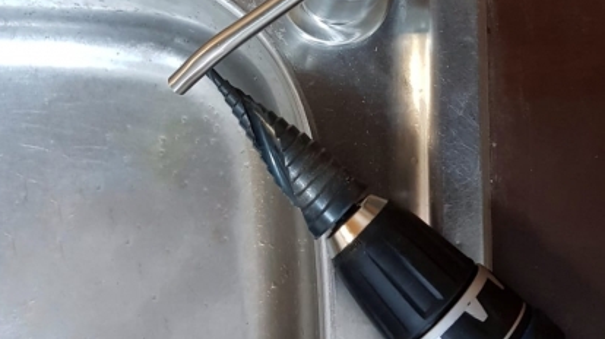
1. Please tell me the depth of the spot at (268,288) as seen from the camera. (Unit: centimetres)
Measured from the camera, the spot at (268,288) is 49.7cm away.
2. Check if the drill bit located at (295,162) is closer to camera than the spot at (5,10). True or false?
True.
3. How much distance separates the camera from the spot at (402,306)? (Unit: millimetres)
Seen from the camera, the spot at (402,306) lies at a depth of 389mm.
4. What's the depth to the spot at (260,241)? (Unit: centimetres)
From the viewpoint of this photo, the spot at (260,241) is 50.4cm away.
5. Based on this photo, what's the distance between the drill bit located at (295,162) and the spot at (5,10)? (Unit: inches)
The Euclidean distance from the drill bit located at (295,162) to the spot at (5,10) measures 7.5in.
